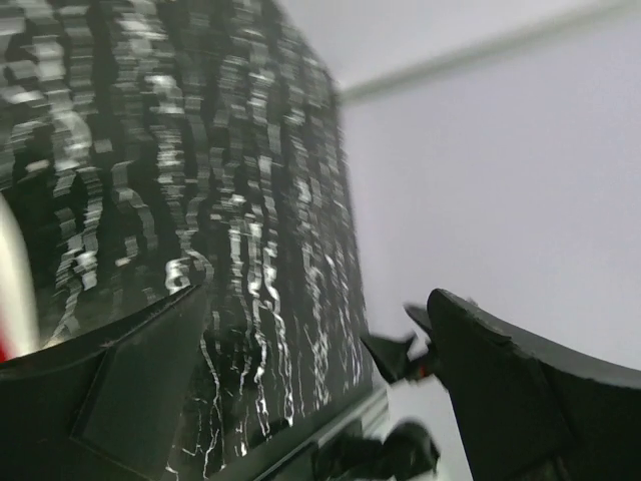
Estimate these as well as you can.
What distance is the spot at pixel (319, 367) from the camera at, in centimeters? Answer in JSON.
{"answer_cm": 61.0}
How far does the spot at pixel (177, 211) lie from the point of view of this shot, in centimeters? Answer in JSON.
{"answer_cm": 37.0}
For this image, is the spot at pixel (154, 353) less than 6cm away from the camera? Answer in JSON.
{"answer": false}
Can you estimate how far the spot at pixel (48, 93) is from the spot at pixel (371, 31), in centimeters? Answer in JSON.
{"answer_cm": 69.1}
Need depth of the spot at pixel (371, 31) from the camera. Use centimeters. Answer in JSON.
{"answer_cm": 80.0}
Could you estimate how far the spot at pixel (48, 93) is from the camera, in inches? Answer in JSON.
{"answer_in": 10.6}
